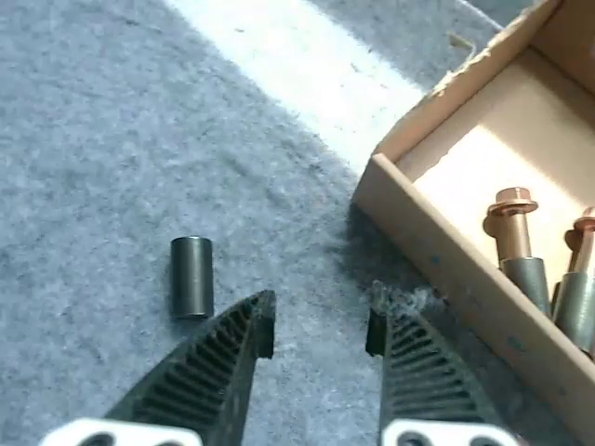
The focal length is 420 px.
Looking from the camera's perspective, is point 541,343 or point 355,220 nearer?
point 541,343

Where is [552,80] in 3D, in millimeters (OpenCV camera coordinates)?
(138, -81, 238)

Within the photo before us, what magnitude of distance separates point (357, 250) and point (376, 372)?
0.056 meters

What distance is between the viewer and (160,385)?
85mm

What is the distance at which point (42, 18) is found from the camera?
22.7cm

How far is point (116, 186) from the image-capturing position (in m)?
0.202

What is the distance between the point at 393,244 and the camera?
20.5 cm

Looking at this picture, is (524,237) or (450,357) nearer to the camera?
(450,357)

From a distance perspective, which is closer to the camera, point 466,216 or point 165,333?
point 165,333

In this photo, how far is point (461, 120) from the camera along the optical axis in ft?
0.743

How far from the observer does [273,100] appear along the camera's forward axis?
0.732 feet

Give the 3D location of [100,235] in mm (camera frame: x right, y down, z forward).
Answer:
(-96, 6, 195)

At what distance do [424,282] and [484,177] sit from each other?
65mm

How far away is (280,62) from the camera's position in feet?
0.756

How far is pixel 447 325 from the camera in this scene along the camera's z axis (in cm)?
19.6

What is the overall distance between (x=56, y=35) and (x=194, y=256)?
0.150 m

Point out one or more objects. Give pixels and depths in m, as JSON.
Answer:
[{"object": "sleeve", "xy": [191, 276], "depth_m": 0.178}]

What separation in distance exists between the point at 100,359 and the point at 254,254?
0.259 ft
